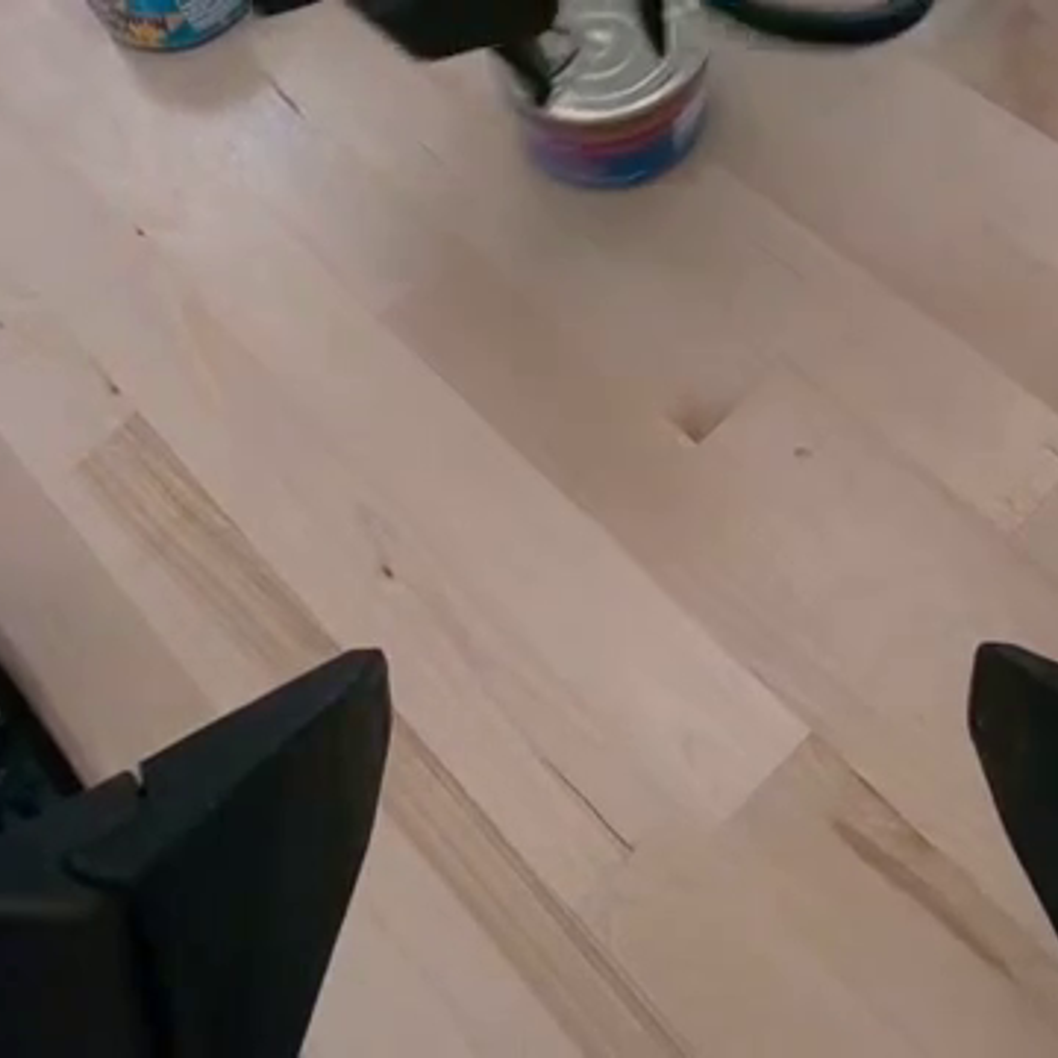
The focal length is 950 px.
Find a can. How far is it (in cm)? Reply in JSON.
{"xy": [615, 127], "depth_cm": 35.2}
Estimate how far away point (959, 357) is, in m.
0.342
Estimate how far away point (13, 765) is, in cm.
33.0
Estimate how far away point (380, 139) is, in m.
0.413
